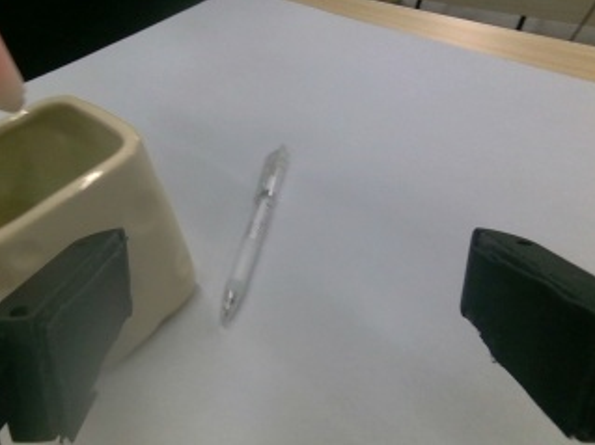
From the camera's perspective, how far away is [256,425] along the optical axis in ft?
0.608

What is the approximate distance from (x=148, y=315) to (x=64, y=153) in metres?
0.097

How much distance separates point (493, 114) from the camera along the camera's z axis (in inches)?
12.79

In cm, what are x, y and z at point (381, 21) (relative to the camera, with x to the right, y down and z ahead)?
(10.1, -24.4, 50.0)

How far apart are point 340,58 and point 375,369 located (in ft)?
1.024

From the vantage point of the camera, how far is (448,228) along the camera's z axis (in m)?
0.254

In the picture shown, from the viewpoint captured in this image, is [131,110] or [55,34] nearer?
[131,110]

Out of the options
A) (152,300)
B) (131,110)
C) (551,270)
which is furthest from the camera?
(131,110)

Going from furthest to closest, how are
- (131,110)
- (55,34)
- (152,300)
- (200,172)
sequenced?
1. (55,34)
2. (131,110)
3. (200,172)
4. (152,300)

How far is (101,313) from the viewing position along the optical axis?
0.234ft

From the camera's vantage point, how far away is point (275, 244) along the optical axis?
0.256 meters

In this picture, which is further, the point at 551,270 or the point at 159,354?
the point at 159,354

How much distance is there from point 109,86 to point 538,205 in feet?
1.335

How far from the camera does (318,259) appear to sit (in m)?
0.245

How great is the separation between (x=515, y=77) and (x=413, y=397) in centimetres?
29.2

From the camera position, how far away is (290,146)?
0.321m

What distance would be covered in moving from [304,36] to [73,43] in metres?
0.486

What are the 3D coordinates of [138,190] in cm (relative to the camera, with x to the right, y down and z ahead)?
(-6.6, -1.3, 16.2)

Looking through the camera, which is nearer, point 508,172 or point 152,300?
point 152,300

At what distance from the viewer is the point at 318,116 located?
344mm

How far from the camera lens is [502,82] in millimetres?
352

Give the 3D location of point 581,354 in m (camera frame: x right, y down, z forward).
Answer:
(0.046, 0.022, 0.071)

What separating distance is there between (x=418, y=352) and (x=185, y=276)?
0.125 meters
